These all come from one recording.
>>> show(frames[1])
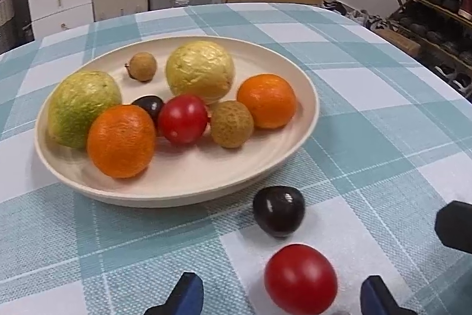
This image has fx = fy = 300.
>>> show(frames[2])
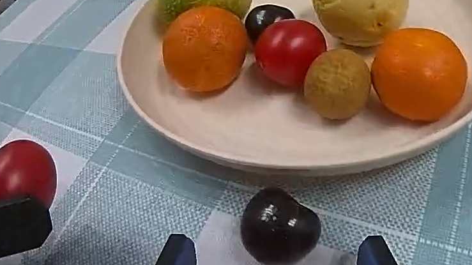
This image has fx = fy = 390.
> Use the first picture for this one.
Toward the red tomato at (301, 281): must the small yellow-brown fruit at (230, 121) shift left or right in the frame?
Right.
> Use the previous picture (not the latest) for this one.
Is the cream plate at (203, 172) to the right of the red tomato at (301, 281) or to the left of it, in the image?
Left.
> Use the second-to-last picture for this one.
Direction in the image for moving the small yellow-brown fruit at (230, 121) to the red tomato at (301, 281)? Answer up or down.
Down.
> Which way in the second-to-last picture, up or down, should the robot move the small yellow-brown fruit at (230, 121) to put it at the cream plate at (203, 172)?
Down.
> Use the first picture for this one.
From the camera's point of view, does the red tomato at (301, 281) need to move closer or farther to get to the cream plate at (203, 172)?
Farther.
